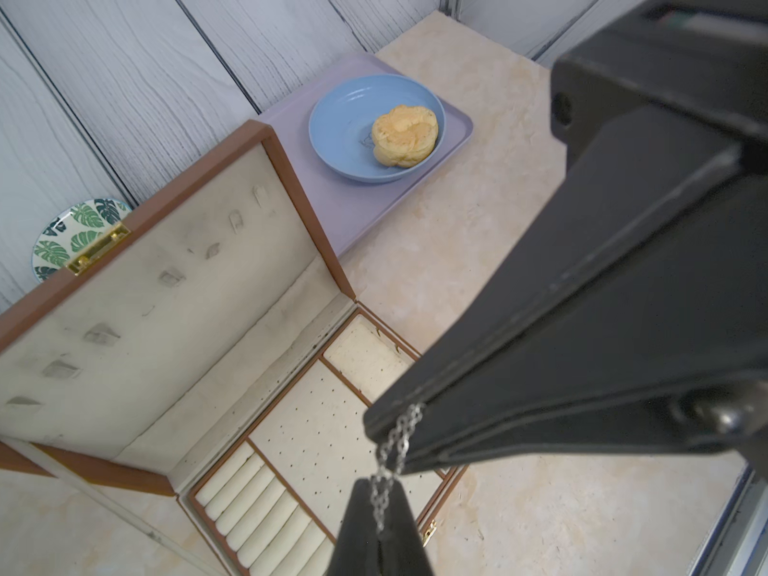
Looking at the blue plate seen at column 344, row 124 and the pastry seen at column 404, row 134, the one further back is the blue plate.
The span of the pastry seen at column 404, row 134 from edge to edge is 89 mm.
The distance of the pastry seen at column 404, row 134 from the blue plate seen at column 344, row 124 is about 119 mm.
